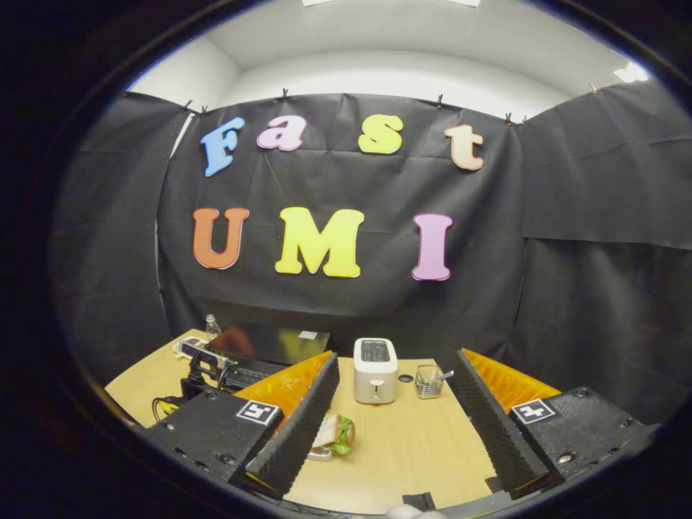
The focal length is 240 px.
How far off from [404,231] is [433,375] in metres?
0.61

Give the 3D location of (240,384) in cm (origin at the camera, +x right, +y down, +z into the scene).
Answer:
(-33.2, 40.3, 53.7)

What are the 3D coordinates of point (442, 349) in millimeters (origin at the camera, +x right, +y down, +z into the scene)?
(409, 457, 890)

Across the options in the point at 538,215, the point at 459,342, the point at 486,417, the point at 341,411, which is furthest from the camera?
the point at 459,342

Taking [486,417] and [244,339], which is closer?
[486,417]

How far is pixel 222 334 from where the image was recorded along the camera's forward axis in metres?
0.61

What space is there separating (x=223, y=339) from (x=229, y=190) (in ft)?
2.38

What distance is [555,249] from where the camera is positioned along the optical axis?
61.2 centimetres

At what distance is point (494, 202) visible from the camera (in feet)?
2.76

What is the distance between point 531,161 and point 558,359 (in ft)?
3.19

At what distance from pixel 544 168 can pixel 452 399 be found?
1.08 m

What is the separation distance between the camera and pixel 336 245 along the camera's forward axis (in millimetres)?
928

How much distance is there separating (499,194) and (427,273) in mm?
533

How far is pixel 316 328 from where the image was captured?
0.93m

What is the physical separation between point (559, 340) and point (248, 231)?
134.1 centimetres

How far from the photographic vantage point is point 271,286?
94.5cm

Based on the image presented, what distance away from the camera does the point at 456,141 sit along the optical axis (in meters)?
0.84

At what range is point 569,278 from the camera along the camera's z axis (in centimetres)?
52.4

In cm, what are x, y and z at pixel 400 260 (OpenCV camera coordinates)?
(21.3, 0.5, 89.7)

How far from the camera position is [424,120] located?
859 millimetres

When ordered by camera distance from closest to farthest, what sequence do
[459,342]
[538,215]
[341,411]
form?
[341,411] < [538,215] < [459,342]
